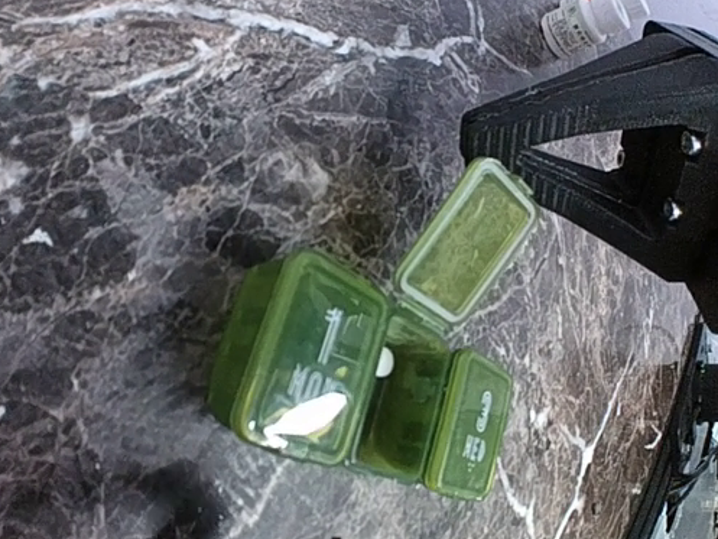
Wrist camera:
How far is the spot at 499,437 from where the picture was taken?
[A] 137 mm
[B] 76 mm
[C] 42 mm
[A] 137 mm
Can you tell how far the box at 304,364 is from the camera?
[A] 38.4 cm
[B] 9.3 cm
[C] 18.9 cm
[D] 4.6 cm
[B] 9.3 cm
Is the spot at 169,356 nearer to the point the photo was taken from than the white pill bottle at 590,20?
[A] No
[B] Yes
[B] Yes
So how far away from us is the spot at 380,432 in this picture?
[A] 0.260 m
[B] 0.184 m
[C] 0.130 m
[C] 0.130 m
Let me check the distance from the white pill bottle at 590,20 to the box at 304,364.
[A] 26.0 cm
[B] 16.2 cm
[A] 26.0 cm
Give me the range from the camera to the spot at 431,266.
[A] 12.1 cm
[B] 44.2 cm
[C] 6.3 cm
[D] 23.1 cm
[A] 12.1 cm
